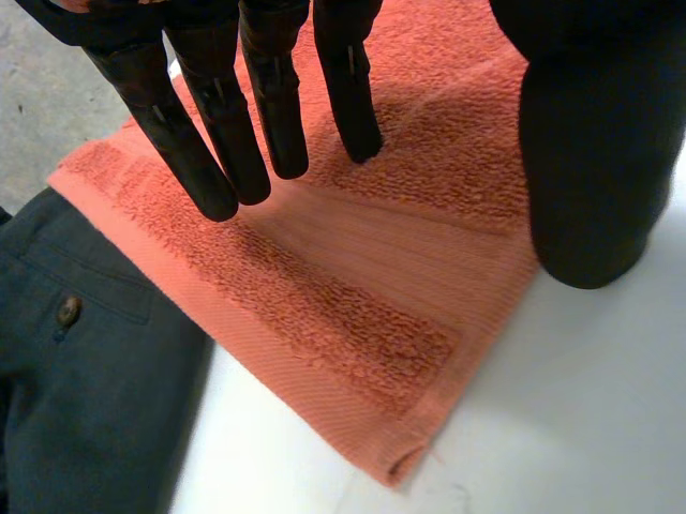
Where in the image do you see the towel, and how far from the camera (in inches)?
[354, 290], 5.4 in

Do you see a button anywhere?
Yes

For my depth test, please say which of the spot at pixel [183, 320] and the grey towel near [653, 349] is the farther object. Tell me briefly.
The camera can't see the grey towel from here.

